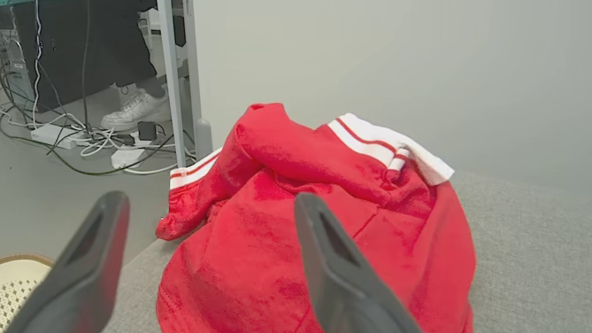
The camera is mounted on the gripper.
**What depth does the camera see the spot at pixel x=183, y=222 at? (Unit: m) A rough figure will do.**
Around 0.36 m.

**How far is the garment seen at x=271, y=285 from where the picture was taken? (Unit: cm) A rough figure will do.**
Roughly 25 cm from the viewpoint.

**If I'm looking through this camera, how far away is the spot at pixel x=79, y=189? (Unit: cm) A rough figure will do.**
Estimated at 125 cm.

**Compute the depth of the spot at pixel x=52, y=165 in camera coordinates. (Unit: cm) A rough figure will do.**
Roughly 138 cm from the viewpoint.

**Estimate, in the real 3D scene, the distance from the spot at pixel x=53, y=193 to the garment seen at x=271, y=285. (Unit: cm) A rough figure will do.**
Around 123 cm, point to point.

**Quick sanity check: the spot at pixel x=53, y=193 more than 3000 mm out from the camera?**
no

